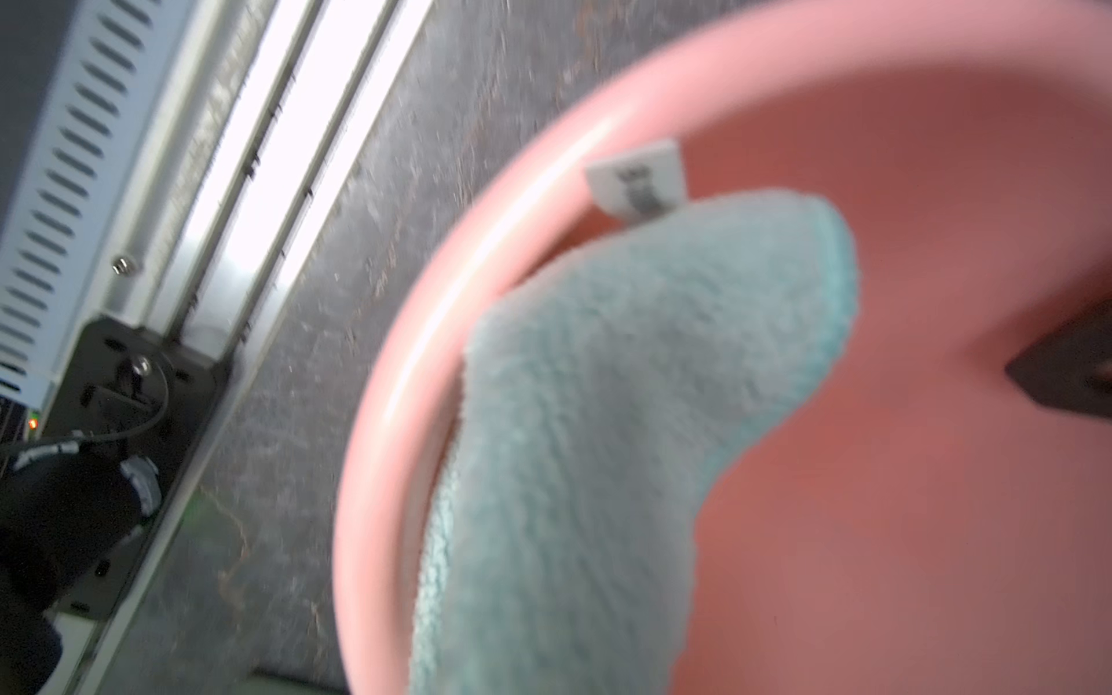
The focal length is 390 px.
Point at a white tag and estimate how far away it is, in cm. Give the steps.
Pixel: (635, 182)
Edges: (593, 198), (683, 170)
Size in pixels = sqrt((683 - 593)^2 + (198 - 170)^2) = 94 px
Physical size ≈ 1.4 cm
Distance from the camera = focal length * physical size / size in pixels = 390 * 1.4 / 94 = 5.8 cm
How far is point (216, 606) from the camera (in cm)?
28.3
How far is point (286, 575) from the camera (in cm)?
28.3
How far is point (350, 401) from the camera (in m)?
0.253
